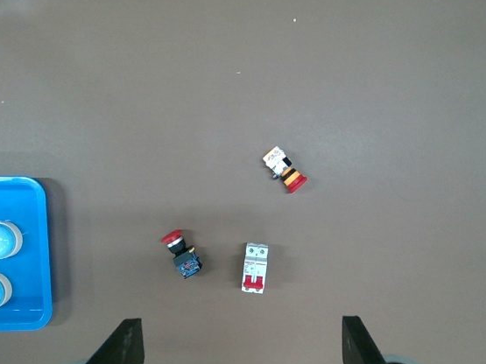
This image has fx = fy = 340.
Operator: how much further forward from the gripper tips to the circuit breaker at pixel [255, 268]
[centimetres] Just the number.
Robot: 35.7
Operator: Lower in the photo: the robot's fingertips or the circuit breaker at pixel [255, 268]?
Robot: The robot's fingertips
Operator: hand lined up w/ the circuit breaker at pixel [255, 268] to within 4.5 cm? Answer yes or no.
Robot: No
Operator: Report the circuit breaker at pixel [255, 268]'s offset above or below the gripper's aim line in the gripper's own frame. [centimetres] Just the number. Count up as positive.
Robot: -8.9
